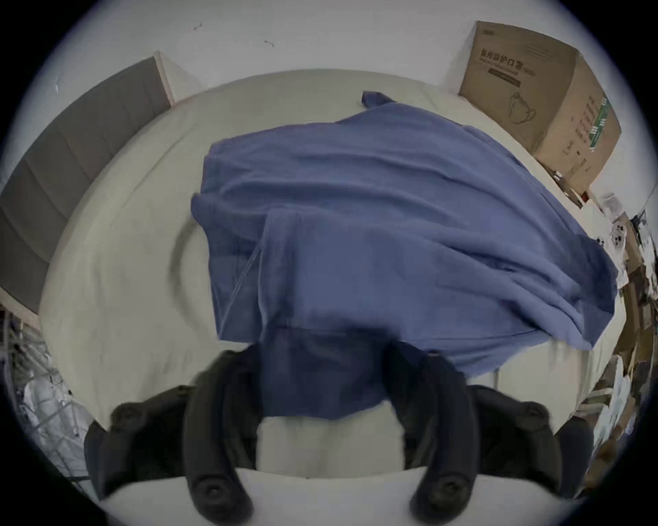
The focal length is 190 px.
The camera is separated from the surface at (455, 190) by 20 cm.
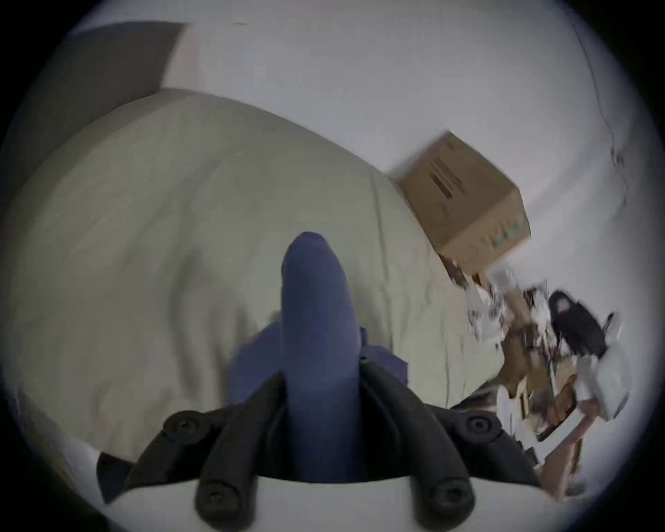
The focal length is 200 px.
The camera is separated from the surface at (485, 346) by 63 cm.
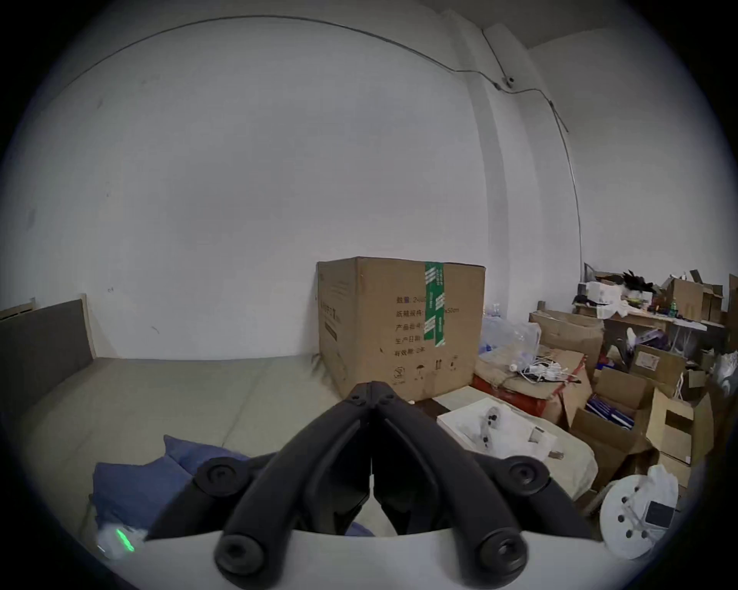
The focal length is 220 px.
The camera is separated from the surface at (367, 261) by 59 cm.
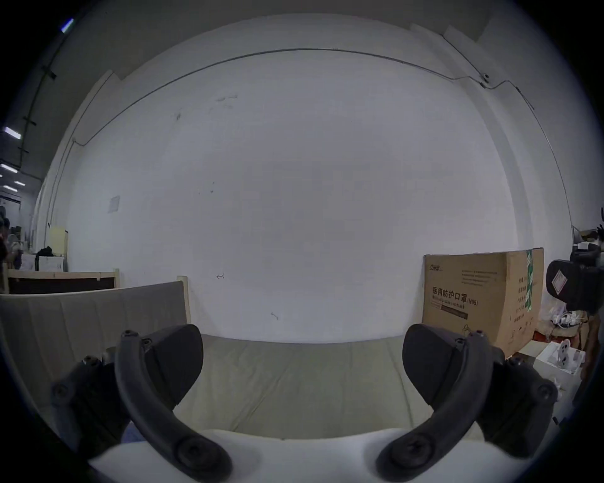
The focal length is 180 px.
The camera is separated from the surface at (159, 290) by 74 cm.
